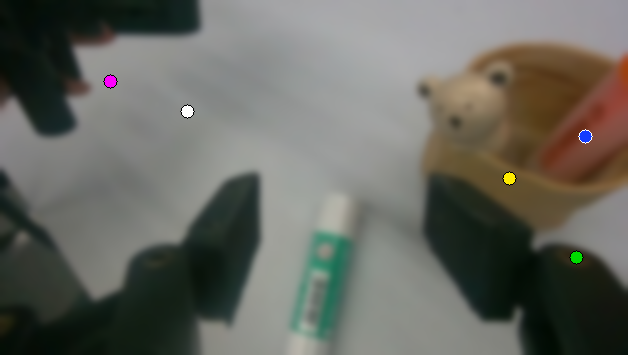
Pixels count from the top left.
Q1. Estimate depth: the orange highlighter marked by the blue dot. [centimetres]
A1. About 13.3 cm

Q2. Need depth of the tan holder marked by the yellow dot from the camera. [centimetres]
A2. About 12.8 cm

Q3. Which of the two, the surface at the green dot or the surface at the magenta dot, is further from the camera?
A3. The surface at the magenta dot

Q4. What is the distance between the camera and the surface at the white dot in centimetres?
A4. About 28.9 cm

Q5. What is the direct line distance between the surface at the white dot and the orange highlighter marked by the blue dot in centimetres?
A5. About 27.9 cm

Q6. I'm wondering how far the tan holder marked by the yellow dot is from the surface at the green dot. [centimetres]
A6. About 6.7 cm

